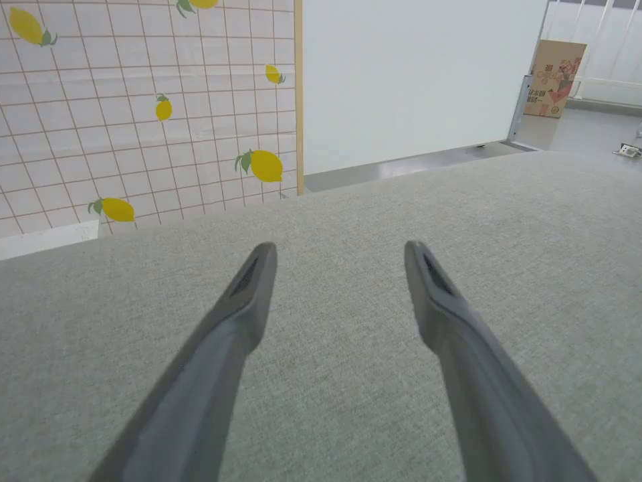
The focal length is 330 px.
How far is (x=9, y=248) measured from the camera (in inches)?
23.46

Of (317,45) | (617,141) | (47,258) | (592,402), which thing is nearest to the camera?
(592,402)

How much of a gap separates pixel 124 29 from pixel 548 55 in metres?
2.623

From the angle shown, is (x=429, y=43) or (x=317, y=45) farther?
(x=429, y=43)

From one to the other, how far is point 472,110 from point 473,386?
4.901ft

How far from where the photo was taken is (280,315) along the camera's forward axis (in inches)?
7.01

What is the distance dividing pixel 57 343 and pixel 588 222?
1.286 ft

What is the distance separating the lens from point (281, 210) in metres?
0.286

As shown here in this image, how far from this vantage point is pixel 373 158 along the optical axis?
1.184 m

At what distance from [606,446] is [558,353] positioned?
45 mm

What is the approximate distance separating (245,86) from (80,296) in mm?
610

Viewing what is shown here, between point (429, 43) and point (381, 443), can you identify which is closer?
point (381, 443)

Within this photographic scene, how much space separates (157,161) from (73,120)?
0.508ft

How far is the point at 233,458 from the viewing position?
0.391 ft

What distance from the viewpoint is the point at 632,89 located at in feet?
8.147

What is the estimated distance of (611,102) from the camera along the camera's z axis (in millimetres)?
2604

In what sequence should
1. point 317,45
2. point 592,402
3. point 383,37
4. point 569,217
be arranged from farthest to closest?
point 383,37 → point 317,45 → point 569,217 → point 592,402

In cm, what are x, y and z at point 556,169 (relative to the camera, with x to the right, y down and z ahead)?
(30.1, -9.2, 40.3)

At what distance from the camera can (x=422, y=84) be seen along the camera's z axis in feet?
3.677

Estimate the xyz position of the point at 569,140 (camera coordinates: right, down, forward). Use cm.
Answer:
(148.0, -59.6, 185.9)

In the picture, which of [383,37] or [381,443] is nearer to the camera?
[381,443]

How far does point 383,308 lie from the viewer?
18.4 cm

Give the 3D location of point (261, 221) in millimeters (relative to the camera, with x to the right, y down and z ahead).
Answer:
(-49, -17, 269)
